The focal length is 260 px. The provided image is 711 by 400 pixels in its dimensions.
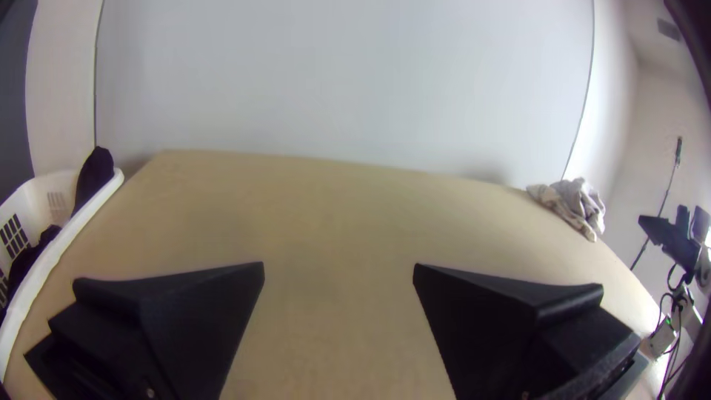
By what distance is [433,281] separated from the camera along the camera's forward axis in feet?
0.291

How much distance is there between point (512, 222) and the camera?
45.1 cm

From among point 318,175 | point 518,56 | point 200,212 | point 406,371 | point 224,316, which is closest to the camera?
point 224,316

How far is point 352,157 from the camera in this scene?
0.692 m

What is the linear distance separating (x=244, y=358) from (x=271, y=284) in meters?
0.084

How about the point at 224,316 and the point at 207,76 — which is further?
the point at 207,76

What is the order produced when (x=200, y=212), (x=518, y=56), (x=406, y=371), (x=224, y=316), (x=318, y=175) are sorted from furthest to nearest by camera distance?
(x=518, y=56) > (x=318, y=175) > (x=200, y=212) > (x=406, y=371) > (x=224, y=316)

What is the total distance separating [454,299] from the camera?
74 millimetres

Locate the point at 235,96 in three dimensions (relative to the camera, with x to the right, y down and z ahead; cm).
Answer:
(-25.2, -26.8, 55.8)

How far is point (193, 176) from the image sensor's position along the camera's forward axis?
39.2 cm

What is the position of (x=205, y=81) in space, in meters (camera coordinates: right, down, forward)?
(-0.328, -0.308, 0.521)

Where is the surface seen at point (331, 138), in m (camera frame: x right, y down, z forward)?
(-0.016, -0.173, 0.657)

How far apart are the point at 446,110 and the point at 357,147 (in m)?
0.290

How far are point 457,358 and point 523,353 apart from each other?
0.099 feet

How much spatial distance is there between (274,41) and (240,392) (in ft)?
2.111

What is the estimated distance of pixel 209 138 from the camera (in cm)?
59.7

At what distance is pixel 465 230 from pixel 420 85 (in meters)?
0.431

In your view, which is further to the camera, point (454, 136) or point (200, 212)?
point (454, 136)

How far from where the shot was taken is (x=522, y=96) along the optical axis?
0.658 meters

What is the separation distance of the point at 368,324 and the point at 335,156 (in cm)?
53.3

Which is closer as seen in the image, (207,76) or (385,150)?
(207,76)

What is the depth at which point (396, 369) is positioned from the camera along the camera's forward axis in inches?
6.69

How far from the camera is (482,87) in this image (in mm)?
631
